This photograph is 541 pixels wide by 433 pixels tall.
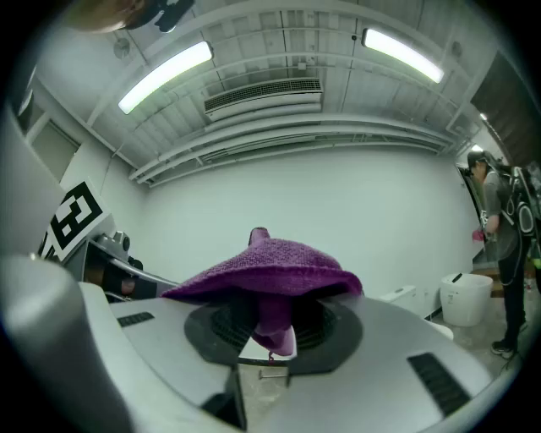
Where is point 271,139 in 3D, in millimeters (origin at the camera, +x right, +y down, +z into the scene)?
(-2, -1045, 1584)

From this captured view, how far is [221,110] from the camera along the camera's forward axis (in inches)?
46.93

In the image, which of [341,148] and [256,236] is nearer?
[256,236]

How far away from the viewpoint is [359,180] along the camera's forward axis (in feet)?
4.756

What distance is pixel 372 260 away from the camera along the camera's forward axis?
1116mm

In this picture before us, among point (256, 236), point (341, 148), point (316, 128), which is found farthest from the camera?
point (341, 148)

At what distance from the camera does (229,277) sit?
0.069 m

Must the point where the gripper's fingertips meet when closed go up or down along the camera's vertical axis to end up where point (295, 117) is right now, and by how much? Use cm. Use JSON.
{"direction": "up", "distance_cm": 117.8}

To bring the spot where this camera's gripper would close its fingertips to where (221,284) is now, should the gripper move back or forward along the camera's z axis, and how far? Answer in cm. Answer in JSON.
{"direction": "back", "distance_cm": 3.6}

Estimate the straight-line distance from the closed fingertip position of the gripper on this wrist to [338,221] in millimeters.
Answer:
1440

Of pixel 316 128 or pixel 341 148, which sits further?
pixel 341 148

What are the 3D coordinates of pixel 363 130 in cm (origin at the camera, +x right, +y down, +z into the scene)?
(119.4, -112.1, 128.1)

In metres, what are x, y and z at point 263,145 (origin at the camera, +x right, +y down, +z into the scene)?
(-0.123, -1.002, 1.689)

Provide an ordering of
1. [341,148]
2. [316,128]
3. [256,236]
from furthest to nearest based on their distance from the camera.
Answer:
[341,148] → [316,128] → [256,236]

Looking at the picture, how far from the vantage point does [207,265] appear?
1.406m

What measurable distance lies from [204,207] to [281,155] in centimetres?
136.6

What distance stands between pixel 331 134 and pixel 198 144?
1.839 meters

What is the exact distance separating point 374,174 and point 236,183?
1.936 metres

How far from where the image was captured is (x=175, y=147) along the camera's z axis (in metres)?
1.484

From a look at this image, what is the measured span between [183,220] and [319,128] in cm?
227.6

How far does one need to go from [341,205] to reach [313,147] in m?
0.886

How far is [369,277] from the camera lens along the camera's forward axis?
1.062 meters

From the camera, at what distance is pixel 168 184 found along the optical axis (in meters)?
2.135

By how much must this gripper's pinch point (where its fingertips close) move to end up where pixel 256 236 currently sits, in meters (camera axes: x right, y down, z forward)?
(-0.009, -0.032, 0.022)

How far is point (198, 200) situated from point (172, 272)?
1.119 meters

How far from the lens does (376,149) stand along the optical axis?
1.572m

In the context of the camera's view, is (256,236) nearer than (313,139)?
Yes
